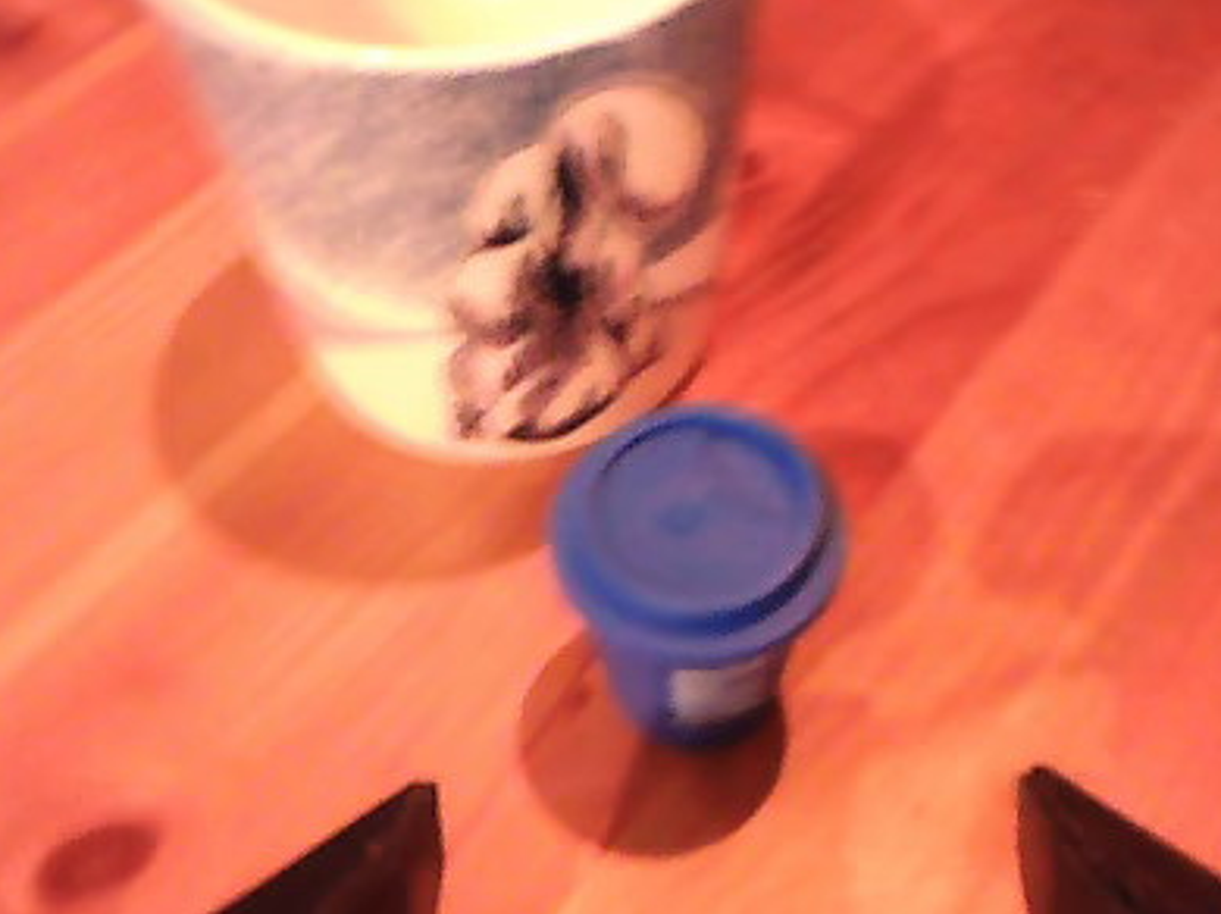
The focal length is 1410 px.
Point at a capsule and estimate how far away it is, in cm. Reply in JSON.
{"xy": [702, 564], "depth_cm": 16.7}
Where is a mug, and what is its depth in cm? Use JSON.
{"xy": [452, 92], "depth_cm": 16.1}
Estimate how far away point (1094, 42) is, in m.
0.288
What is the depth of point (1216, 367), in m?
0.237
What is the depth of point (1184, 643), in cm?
20.7
